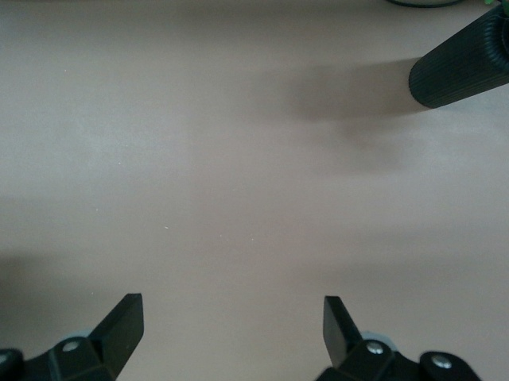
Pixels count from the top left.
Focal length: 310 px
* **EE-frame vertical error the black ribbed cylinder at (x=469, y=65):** Up: 198 mm.
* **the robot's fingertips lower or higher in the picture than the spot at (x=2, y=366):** Higher.
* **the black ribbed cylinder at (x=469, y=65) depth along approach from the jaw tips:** 263 mm.
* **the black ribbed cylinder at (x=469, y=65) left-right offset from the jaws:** Right: 296 mm.
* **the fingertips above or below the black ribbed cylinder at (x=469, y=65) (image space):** Below.
